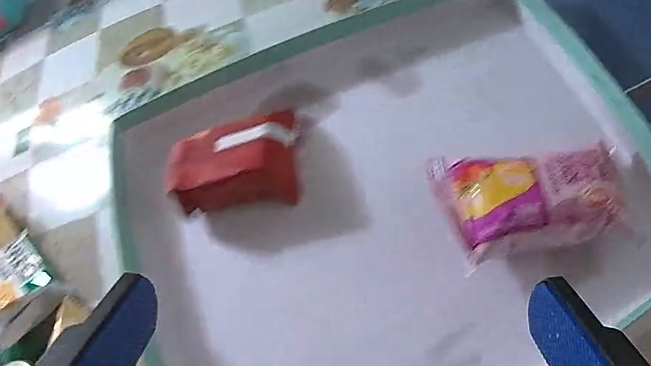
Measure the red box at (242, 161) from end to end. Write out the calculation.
Real size ≈ 7.3 cm
Edges: (166, 168), (294, 157)
Size in the image = √((294 − 166)² + (168 − 157)²) = 128 px
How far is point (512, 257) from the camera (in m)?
0.22
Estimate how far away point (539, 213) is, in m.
0.19
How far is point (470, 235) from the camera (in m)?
0.20
